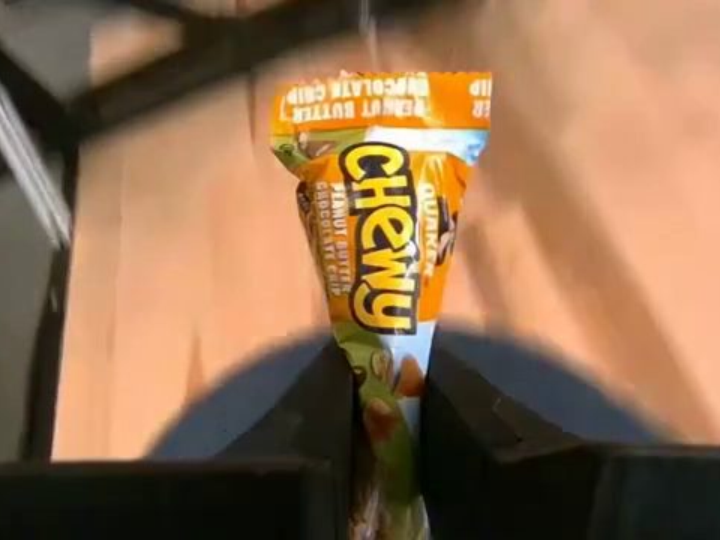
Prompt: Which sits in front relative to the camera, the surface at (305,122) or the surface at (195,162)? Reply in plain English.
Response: Comparing how far the surface at (305,122) and the surface at (195,162) are from the camera, the nearer is the surface at (305,122).

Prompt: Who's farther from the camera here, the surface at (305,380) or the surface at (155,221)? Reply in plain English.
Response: Checking the surface at (305,380) against the surface at (155,221), the farther from the camera turns out to be the surface at (155,221).

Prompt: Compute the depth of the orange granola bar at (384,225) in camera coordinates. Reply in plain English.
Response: From the viewpoint of this photo, the orange granola bar at (384,225) is 0.081m away.

